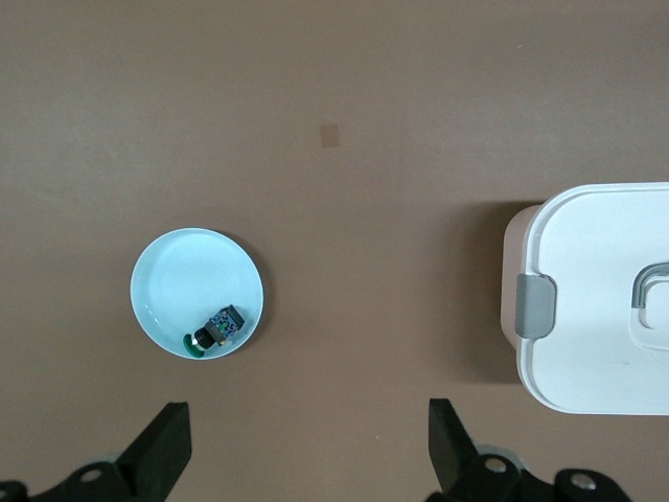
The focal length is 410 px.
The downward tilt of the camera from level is 82 degrees.
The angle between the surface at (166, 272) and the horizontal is 1 degree.
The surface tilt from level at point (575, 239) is 1 degree.
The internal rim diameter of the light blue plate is 17.5cm.
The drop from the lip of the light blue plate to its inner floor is 1.5cm.
